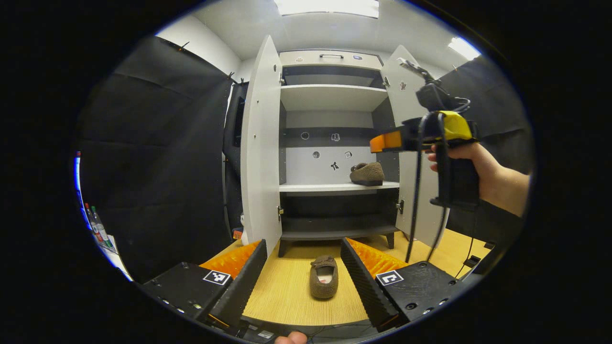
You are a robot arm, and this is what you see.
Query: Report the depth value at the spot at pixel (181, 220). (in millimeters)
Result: 635
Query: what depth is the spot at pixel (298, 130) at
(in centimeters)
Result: 78.3
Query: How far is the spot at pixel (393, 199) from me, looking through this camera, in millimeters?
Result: 547
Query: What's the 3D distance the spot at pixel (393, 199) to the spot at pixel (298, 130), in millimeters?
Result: 600
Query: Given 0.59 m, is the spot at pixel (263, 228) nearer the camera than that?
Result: Yes.
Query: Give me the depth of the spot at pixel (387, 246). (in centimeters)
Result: 53.3
